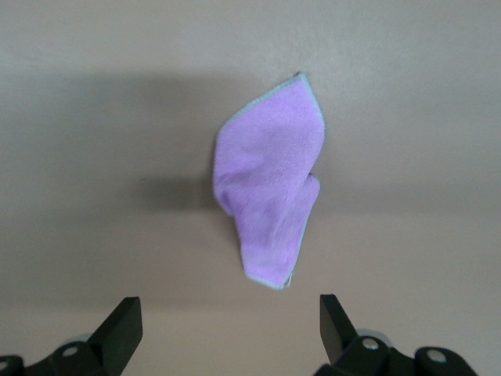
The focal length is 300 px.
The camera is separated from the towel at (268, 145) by 28.4 centimeters.
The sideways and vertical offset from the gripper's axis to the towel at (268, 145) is 2.7 centimeters to the right and 8.6 centimeters up.
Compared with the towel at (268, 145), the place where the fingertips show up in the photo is lower.
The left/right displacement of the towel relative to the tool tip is 2.7 centimeters to the right.
